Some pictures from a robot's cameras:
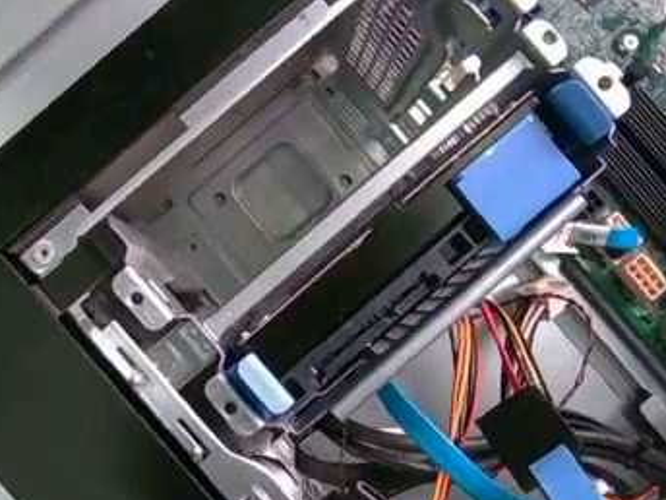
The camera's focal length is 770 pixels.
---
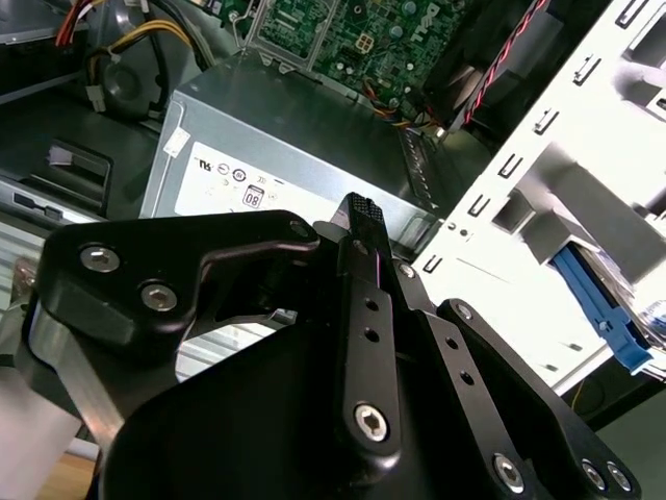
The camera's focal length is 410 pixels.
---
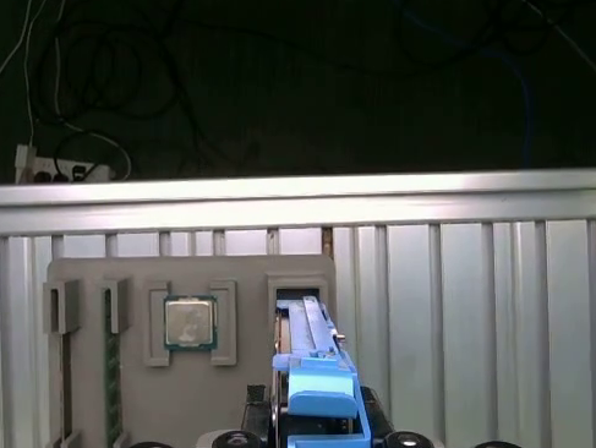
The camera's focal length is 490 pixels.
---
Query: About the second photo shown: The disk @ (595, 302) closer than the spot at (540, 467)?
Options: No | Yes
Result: No
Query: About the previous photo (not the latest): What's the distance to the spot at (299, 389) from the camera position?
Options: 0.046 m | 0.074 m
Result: 0.074 m
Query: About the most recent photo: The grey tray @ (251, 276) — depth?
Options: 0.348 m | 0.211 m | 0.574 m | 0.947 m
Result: 0.348 m
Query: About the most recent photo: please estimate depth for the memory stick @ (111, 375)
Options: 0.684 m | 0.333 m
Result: 0.333 m
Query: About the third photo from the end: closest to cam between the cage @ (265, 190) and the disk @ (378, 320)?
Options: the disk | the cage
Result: the disk
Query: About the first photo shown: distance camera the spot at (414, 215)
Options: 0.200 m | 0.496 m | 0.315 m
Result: 0.200 m
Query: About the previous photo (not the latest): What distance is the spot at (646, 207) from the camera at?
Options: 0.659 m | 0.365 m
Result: 0.365 m
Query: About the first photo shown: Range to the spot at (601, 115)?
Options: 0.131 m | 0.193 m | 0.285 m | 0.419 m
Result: 0.193 m
